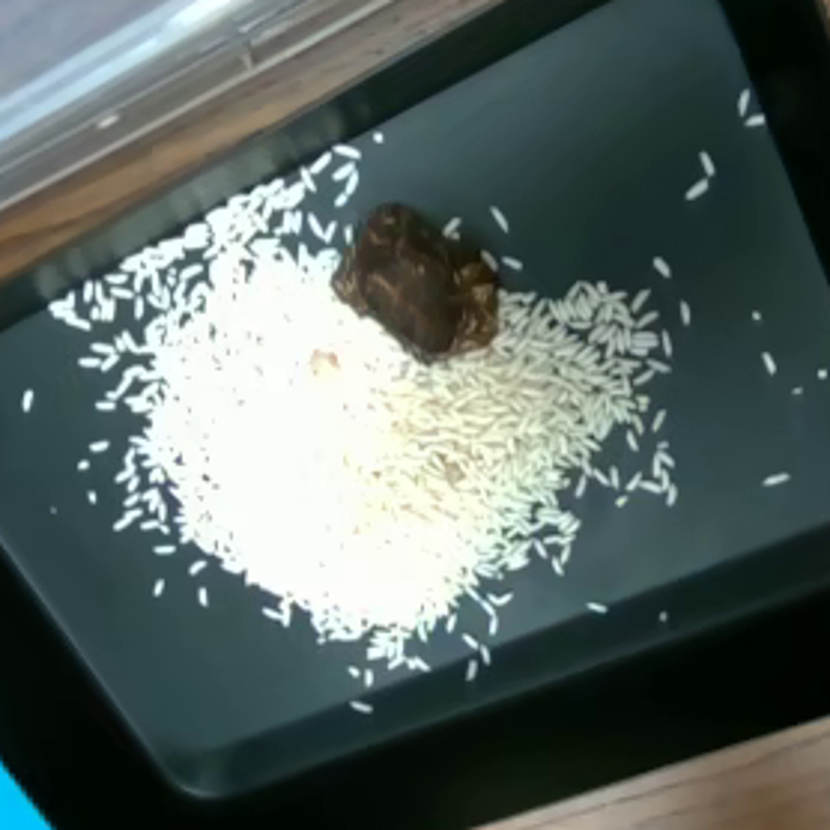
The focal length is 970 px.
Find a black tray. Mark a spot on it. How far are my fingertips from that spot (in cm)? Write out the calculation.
Where the fingertips would meet: at (428, 802), depth ≈ 9.5 cm
Black tray: at (216, 783), depth ≈ 32.6 cm
Forward = object depth - fingertip depth = 32.6 - 9.5 = 23.1 cm
Right of the fingertips ≈ -7.2 cm
Down from the fingertips ≈ 7.9 cm
Distance = √(forward² + right² + down²) = √(23.1² + (-7.2)² + 7.9²) = 25.5 cm
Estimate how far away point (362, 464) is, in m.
0.273
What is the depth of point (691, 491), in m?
0.267
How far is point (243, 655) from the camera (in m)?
0.305
